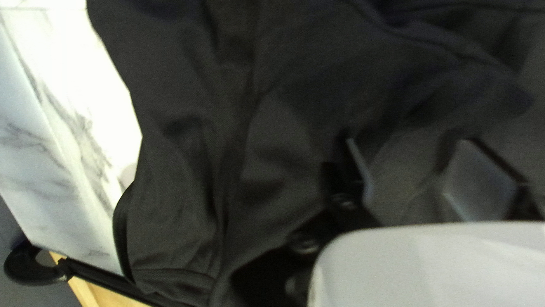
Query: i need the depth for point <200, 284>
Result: 253 mm
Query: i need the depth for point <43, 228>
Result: 404 mm
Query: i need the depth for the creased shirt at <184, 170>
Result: 217 mm
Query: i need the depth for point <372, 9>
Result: 138 mm
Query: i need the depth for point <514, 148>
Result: 145 mm
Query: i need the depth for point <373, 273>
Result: 67 mm
